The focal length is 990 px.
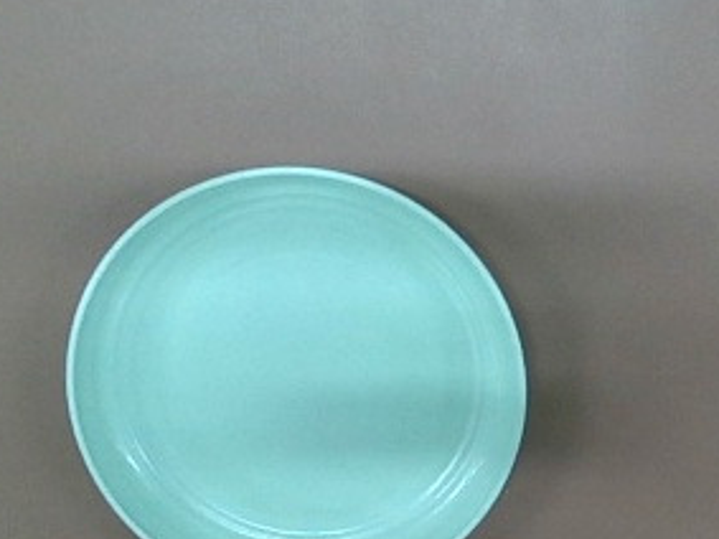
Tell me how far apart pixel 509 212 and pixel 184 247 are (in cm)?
14.1

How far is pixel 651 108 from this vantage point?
1.360ft

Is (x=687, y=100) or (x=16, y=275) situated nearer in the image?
(x=687, y=100)

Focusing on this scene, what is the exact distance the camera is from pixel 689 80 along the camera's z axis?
41.0 cm

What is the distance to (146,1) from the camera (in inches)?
16.66

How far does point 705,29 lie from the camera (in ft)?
1.33

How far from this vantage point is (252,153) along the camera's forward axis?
43.3 centimetres

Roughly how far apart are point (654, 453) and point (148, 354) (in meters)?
0.24

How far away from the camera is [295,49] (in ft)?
1.39

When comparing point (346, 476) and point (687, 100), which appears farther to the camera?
point (346, 476)

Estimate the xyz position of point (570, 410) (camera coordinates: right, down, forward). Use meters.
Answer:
(0.098, 0.065, 0.446)

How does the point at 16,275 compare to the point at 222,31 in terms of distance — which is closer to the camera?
the point at 222,31

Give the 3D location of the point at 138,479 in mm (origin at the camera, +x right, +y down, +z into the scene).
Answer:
(-99, 95, 452)

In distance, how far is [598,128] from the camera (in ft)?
1.37

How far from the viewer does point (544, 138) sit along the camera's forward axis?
421 mm

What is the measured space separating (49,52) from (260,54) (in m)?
0.09

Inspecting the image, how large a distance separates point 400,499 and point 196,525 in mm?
94

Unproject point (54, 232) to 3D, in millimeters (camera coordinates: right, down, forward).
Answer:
(-132, -16, 448)

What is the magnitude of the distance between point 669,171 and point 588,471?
0.14 metres

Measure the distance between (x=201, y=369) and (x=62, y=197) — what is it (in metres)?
0.10

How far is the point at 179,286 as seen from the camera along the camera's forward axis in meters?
0.44
